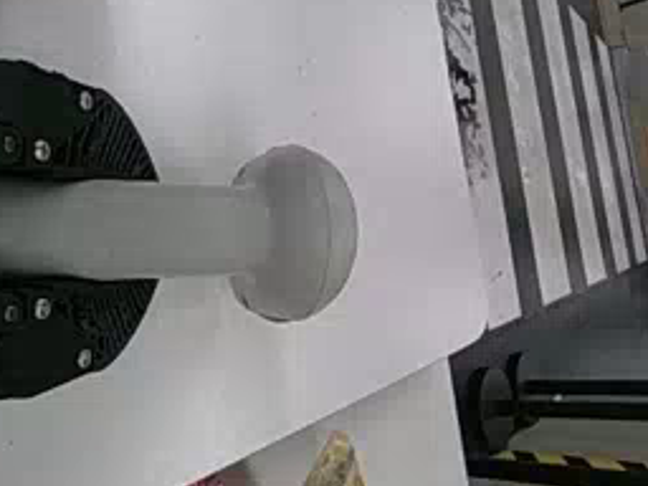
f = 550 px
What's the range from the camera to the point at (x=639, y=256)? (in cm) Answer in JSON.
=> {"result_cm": 515.1}
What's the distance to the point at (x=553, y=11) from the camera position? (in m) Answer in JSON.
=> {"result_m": 4.016}
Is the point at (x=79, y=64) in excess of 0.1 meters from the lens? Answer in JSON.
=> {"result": true}
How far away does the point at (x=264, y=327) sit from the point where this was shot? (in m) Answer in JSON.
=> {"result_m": 0.294}
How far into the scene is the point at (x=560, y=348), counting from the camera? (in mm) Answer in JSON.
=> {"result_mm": 2998}
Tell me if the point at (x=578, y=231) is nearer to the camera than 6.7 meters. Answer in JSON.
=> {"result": true}
